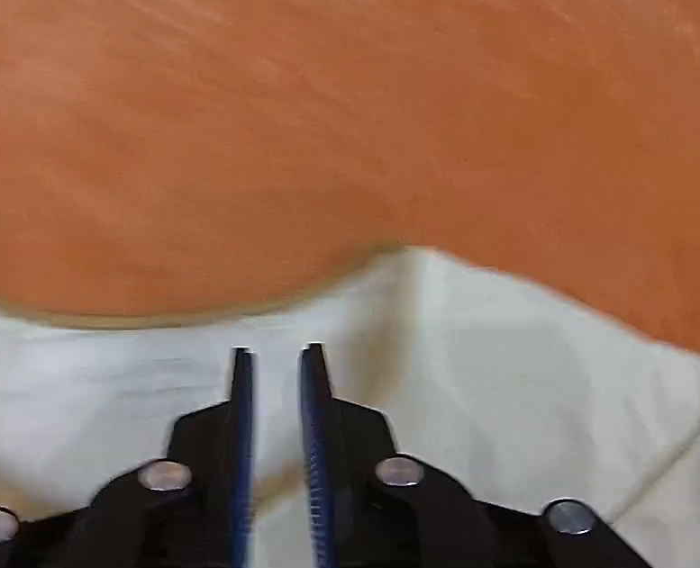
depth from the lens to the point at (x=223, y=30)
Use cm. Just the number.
25.9
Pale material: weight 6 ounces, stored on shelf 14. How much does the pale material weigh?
6 ounces
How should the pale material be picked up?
Pinch a raised fold or loose edge gently and lift slowly so it doesn't snag.
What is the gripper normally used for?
It is used to grasp, hold and move objects.
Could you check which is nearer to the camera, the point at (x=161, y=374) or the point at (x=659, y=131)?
point at (x=161, y=374)
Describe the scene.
A dark two-fingered gripper with blue inner pads points toward a pale, wrinkled, fabric-like material. Beyond it is a broad orange surface, meeting the pale material along a wavy edge. The view is slightly blurry.
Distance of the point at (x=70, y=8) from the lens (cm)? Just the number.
24.0
